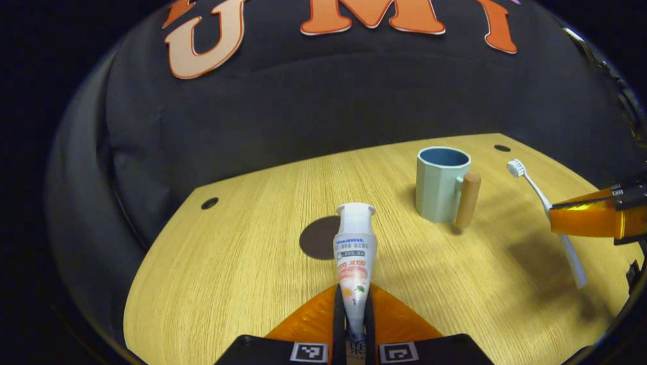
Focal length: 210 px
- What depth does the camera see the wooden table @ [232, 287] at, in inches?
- approximately 9.8 in
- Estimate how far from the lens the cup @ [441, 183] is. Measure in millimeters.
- approximately 244 mm
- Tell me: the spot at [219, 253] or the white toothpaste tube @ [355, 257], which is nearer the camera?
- the white toothpaste tube @ [355, 257]
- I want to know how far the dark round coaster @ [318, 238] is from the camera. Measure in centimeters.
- approximately 32.2 cm
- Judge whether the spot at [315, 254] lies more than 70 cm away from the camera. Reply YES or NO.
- NO
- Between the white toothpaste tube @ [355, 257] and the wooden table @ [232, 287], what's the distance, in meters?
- approximately 0.241 m
